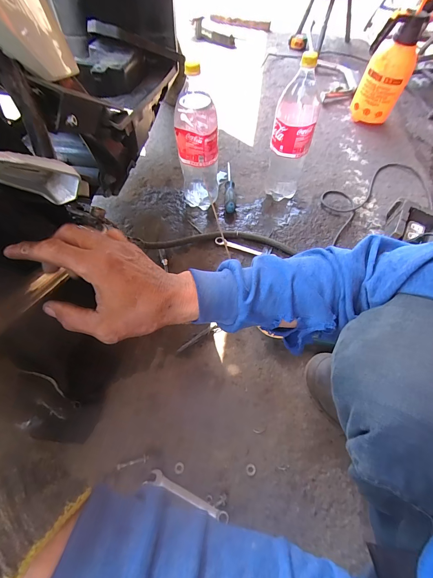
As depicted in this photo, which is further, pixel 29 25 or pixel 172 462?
pixel 172 462

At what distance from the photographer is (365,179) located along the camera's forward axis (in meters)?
0.89

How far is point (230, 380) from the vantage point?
0.58m

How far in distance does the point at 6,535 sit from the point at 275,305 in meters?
0.24

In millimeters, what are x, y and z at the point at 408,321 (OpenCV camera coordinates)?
(145, 24, 219)

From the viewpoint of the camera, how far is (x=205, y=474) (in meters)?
0.50

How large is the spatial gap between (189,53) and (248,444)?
1708 mm

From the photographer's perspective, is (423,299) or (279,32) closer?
(423,299)

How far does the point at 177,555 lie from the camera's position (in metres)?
0.17

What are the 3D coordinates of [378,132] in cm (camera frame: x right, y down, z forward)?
(58.3, -56.4, 104.2)

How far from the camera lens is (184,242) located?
2.395 ft

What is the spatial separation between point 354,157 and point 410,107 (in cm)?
59.9

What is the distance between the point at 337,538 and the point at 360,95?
47.84 inches

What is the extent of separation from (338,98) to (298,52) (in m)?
0.38

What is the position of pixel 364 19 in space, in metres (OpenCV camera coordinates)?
(0.764, -1.387, 1.493)

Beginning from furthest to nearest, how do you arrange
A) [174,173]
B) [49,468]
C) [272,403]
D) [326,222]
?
[174,173], [326,222], [272,403], [49,468]

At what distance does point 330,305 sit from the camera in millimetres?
294

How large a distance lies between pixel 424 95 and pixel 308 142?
3.433 feet

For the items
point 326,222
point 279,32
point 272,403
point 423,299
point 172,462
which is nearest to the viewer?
point 423,299

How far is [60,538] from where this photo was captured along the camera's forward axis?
0.15 meters

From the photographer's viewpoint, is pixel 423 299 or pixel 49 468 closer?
pixel 49 468

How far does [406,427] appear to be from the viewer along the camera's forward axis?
0.18 m

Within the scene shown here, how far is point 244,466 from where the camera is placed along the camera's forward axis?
1.659ft
